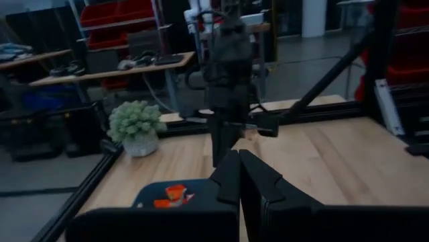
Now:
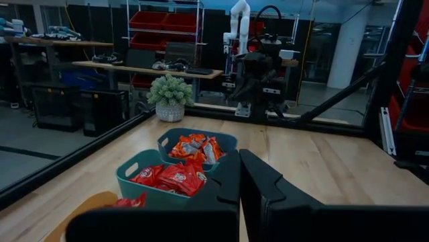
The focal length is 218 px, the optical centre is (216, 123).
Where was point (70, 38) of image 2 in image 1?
[19, 56]
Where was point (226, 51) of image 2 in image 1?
[191, 31]
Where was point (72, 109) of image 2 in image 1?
[47, 134]
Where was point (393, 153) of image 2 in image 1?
[400, 133]
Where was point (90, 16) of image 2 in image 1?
[35, 23]
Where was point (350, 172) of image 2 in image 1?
[362, 180]
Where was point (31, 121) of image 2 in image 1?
[8, 156]
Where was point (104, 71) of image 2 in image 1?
[69, 83]
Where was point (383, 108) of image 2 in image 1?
[378, 81]
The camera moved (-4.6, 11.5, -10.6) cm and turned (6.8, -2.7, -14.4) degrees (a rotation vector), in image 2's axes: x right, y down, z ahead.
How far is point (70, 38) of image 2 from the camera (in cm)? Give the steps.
In image 1: (19, 56)
Lens distortion: small
Without the rotation = (19, 56) rotated by (-6.8, 2.7, 14.4) degrees = (62, 44)
Parallax in x = 62 - 70 = -8 px, too small to triangulate
Depth ~ 322.6 cm
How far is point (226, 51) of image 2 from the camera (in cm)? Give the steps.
In image 1: (191, 31)
Lens distortion: small
Without the rotation = (191, 31) rotated by (-6.8, 2.7, 14.4) degrees = (222, 58)
Parallax in y = 58 - 51 = 7 px, too small to triangulate
Depth ~ 269.2 cm
